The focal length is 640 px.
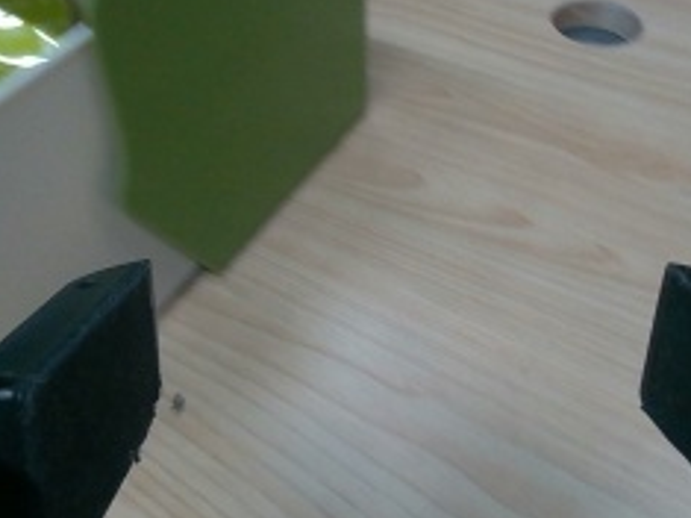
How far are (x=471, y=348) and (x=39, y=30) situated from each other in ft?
0.672

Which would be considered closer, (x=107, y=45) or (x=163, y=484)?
(x=107, y=45)

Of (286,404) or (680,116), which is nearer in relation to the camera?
(286,404)

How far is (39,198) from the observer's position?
169 millimetres

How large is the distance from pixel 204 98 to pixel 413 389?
120 millimetres

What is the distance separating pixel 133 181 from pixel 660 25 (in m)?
0.313

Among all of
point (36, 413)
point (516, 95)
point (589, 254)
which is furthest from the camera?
point (516, 95)

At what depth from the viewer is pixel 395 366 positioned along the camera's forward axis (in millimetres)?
227

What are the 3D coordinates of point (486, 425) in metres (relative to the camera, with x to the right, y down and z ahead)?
(0.047, 0.055, 0.211)

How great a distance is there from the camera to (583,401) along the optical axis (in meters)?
0.215

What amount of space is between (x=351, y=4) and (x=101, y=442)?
23.0 centimetres

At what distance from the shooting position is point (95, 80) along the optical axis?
0.169 metres

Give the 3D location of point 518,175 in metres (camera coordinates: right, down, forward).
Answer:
(0.078, -0.037, 0.288)

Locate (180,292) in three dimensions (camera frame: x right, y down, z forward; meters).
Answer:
(-0.065, 0.013, 0.250)

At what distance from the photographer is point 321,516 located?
194 millimetres

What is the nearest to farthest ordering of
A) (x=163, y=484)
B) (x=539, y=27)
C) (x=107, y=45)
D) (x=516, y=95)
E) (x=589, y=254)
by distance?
1. (x=107, y=45)
2. (x=163, y=484)
3. (x=589, y=254)
4. (x=516, y=95)
5. (x=539, y=27)

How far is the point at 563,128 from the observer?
1.009ft

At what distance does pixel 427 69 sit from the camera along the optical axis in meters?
0.343

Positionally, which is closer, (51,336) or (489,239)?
(51,336)

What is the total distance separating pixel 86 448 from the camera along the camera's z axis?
7.1cm

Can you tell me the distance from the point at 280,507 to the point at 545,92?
240 millimetres

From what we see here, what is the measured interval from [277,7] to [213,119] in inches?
1.80

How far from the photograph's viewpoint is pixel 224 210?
0.792 feet
